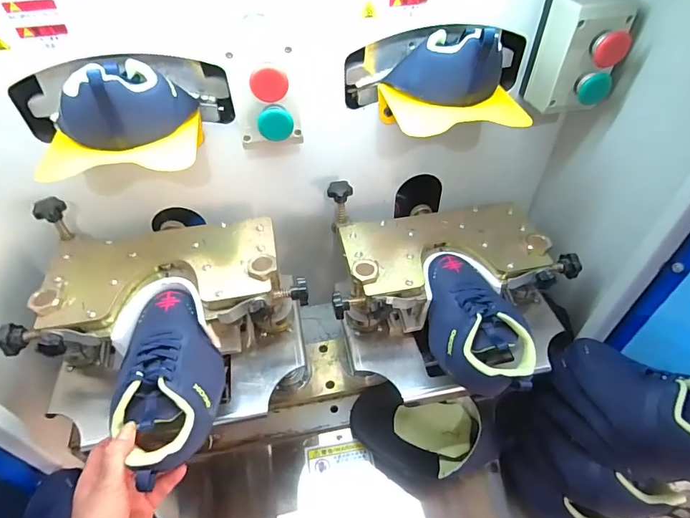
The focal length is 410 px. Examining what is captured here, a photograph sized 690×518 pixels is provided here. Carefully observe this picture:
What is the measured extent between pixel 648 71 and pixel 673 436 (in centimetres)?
40.2

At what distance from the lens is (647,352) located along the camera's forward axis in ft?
1.81

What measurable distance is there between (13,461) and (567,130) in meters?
0.88

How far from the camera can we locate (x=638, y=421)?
0.43m

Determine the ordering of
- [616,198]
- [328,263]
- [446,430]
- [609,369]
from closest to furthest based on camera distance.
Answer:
[609,369]
[616,198]
[446,430]
[328,263]

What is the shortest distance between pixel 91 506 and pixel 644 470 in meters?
0.56

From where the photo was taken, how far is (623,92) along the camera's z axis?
0.53m

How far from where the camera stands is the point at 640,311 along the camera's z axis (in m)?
0.56

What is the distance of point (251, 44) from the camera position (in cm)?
45.5

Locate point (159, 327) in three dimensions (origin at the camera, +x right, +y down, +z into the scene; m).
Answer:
(-0.217, 0.080, 0.480)

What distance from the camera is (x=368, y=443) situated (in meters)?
0.62

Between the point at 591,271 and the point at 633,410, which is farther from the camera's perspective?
the point at 591,271

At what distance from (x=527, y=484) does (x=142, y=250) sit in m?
0.60

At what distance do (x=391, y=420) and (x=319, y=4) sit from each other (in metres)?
0.57

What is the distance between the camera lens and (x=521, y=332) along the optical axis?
18.40 inches

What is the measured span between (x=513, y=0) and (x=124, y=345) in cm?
62.2

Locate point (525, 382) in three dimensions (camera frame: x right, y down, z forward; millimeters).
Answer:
(185, 126, 423)

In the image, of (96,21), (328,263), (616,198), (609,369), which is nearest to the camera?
(96,21)

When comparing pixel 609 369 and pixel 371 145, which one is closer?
pixel 609 369

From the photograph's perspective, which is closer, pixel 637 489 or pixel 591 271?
pixel 637 489

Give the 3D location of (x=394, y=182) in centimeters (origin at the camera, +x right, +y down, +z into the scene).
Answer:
(7.8, -12.1, 65.3)

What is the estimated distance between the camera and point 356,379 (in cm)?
71.1

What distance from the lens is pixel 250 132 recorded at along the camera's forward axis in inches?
18.49
